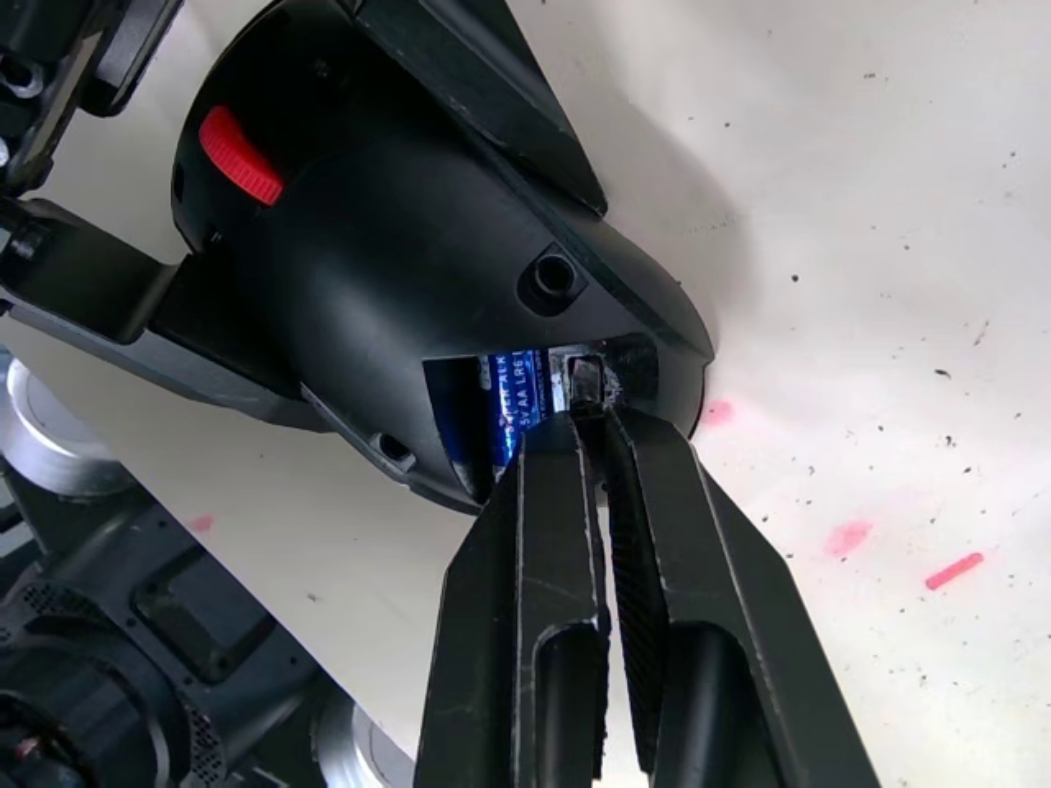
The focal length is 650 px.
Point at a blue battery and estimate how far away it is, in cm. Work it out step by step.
Position in the image: (513, 376)
Edges: (488, 416), (548, 408)
Apparent size = sqrt((548 - 488)**2 + (416 - 408)**2) = 61 px
Real size ~ 1.1 cm
Distance from the camera = focal length * real size / apparent size = 650 * 1.1 / 61 = 11.7 cm
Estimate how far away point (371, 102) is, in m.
0.095
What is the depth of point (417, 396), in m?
0.103
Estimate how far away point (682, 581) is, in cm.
6.1
